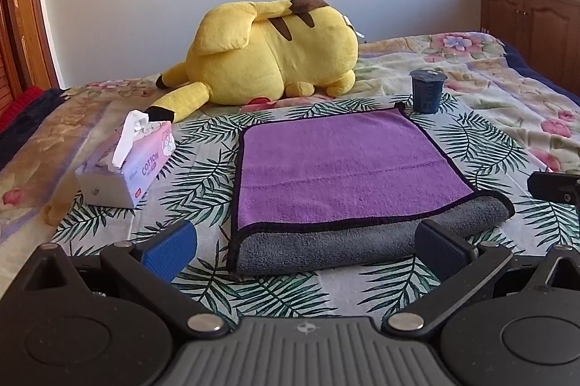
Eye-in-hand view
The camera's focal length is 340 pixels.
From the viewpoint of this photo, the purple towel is 0.446 m away.
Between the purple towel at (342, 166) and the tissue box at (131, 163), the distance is 0.272 m.
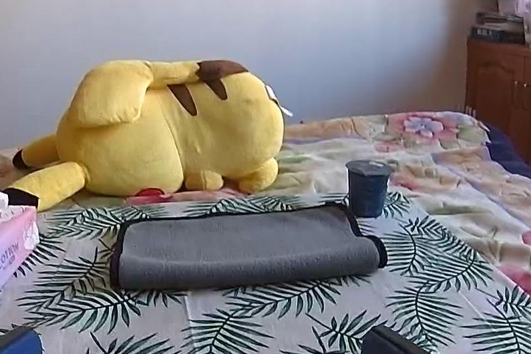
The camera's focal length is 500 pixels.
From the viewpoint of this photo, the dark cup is 0.649 m away.
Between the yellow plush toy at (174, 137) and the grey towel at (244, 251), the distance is 0.313 m.
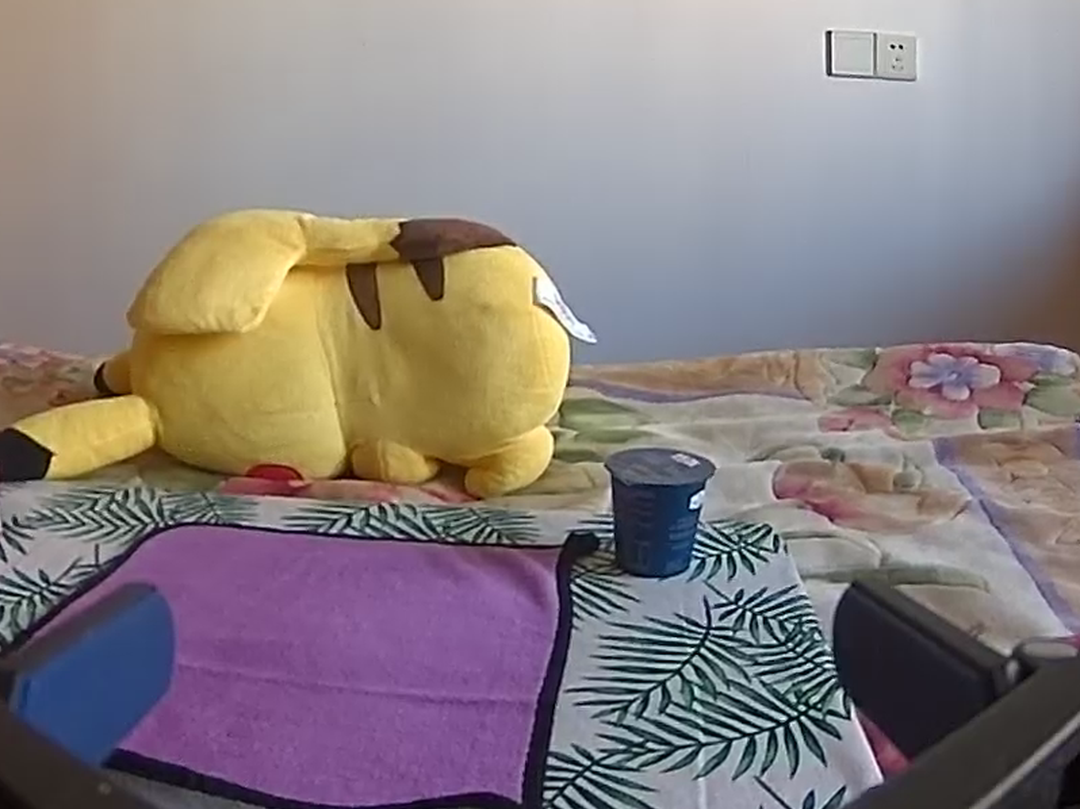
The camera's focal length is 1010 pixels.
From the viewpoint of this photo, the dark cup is 0.595 m away.
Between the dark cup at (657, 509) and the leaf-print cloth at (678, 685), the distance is 0.136 m.
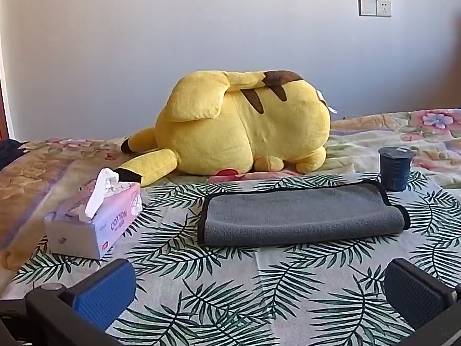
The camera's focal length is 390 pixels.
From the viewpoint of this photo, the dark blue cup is 0.655 m away.
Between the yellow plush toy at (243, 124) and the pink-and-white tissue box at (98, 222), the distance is 0.426 m.
